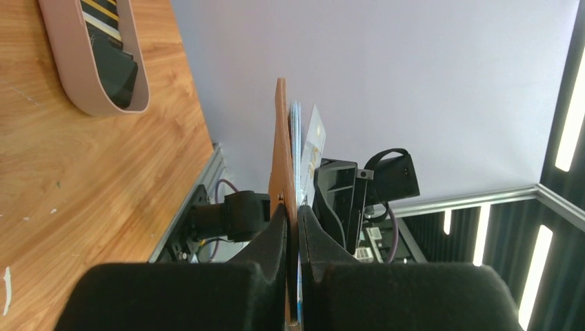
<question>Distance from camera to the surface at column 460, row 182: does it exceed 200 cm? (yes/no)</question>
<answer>No</answer>
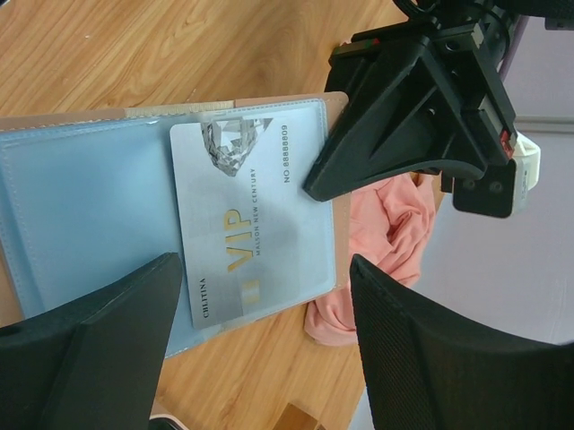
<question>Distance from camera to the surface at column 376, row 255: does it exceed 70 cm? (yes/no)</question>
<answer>No</answer>
